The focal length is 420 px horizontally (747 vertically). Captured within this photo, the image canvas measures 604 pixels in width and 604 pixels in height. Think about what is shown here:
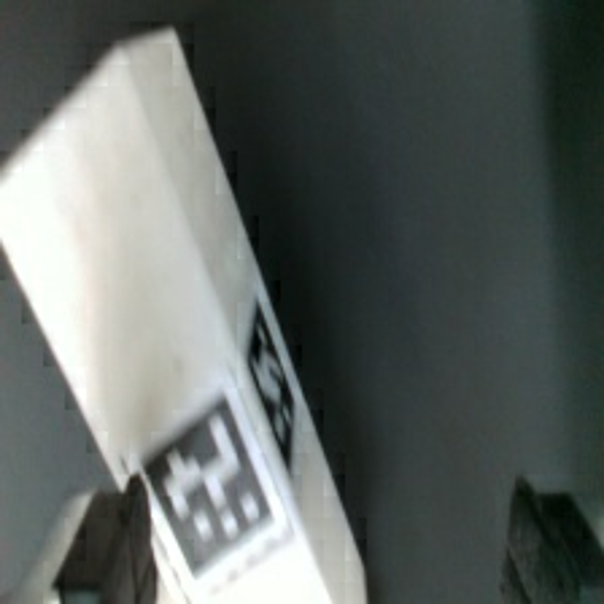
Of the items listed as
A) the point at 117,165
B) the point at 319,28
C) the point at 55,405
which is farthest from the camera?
the point at 55,405

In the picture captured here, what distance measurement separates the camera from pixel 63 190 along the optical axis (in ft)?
0.248

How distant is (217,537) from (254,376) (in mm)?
21

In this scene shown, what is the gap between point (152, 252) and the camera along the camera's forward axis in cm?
7.8

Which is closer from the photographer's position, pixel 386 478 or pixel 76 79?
pixel 76 79

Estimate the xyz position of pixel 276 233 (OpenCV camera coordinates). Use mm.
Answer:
(-8, -9, 108)

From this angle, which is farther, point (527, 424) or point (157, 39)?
point (527, 424)

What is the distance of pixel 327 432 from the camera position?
0.121 metres

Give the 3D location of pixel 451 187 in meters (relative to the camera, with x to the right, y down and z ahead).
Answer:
(0.036, -0.015, 0.105)

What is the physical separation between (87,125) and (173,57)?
0.080 feet

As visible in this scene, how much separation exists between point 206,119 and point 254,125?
0.012 m

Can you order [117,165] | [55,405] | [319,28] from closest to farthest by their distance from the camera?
[117,165] < [319,28] < [55,405]

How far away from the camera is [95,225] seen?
7.7 cm

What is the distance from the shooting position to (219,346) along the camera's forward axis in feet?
0.267

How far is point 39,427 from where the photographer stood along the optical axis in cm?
12.1

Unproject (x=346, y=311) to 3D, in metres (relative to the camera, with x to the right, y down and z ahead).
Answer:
(0.011, 0.002, 0.113)

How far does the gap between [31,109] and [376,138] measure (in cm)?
8.3

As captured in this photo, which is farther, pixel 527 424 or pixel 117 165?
pixel 527 424

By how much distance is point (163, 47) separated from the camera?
0.088 meters

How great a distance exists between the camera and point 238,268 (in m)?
0.096

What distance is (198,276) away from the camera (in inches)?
3.10

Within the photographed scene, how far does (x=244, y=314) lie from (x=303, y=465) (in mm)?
27

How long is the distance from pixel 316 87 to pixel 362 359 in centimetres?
4.3
